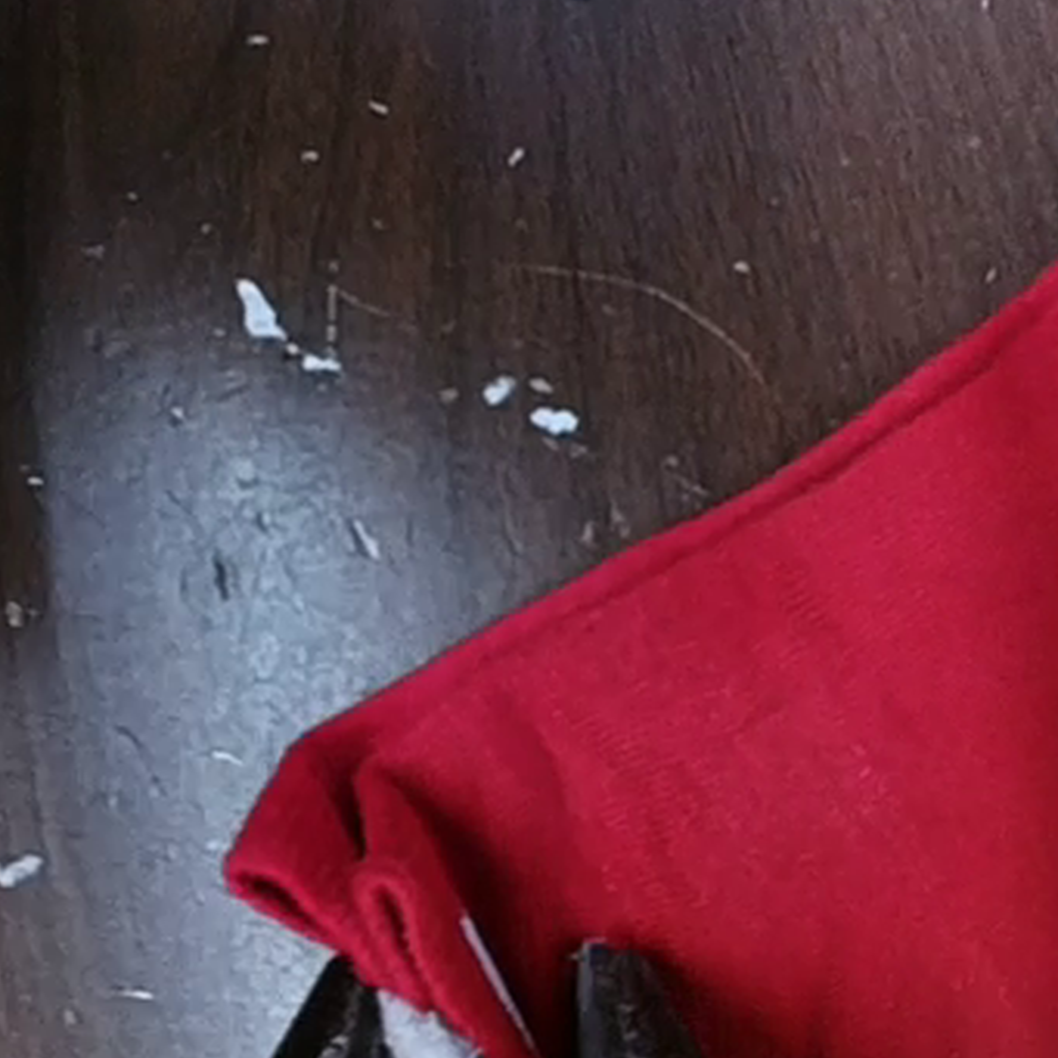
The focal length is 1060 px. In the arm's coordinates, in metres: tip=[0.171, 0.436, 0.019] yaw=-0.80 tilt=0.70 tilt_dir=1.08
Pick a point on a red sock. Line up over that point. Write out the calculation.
Red sock: pixel (994, 764)
Where the gripper would land: (483, 1000)
Gap right in the picture ≈ 0.048 m
Gap up in the picture ≈ 0.020 m
Picture right, in the arm's axes = (cos(yaw), sin(yaw)) = (cos(-0.80), sin(-0.80)) = (0.697, -0.717)
Picture up, in the arm's axes = (-sin(yaw), cos(yaw)) = (0.717, 0.697)
Move = gap right × picture right + gap up × picture up = 0.048 × (0.697, -0.717) + 0.020 × (0.717, 0.697) = (0.048, -0.020) m
Goal = tip + move = (0.171, 0.436) + (0.048, -0.020) = (0.219, 0.416) m
Length of the move = √(0.048² + (-0.020)²) = 0.052 m
Lined up already (within 0.02 m)? 0.052 ≥ 0.02, so no
